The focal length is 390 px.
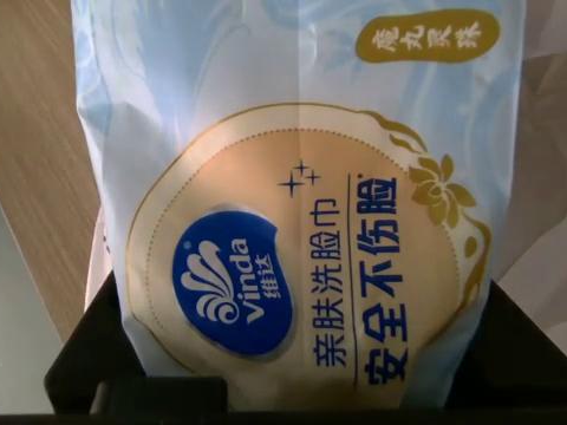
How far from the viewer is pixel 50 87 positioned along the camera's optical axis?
322mm

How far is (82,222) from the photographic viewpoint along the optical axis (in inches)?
10.36

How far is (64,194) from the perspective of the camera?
27.6 cm

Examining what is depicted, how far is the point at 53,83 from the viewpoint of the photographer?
12.72 inches

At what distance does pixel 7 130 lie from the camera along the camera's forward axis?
1.026 ft

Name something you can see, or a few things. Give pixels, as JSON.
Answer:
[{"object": "light-blue tissue pack", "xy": [307, 236]}]

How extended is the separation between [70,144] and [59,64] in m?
0.10

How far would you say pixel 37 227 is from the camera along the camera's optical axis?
27.0cm

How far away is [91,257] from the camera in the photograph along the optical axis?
247 millimetres

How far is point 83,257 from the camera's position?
0.25m

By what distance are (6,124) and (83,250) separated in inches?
6.33

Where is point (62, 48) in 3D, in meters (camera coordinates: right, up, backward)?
(-0.206, 0.153, -0.338)

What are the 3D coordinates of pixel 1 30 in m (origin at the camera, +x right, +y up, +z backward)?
(-0.292, 0.190, -0.370)
